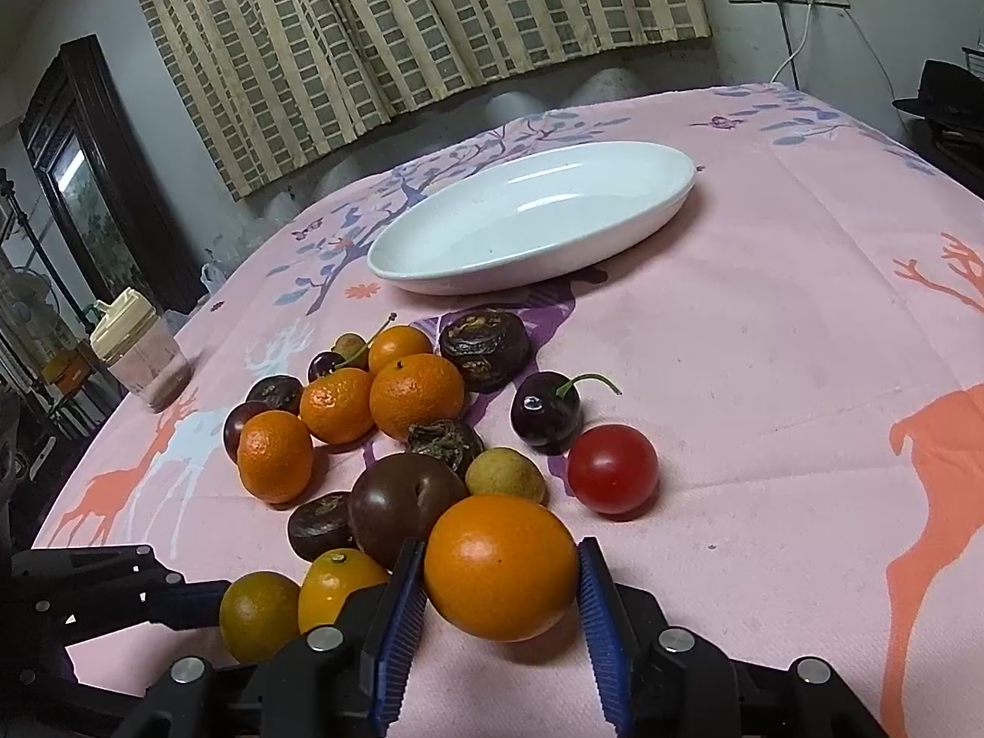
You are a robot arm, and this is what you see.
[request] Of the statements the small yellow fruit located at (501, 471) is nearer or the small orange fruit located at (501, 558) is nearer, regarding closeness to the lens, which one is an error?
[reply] the small yellow fruit is nearer
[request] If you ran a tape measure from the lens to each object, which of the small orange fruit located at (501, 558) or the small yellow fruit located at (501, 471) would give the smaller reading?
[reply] the small orange fruit
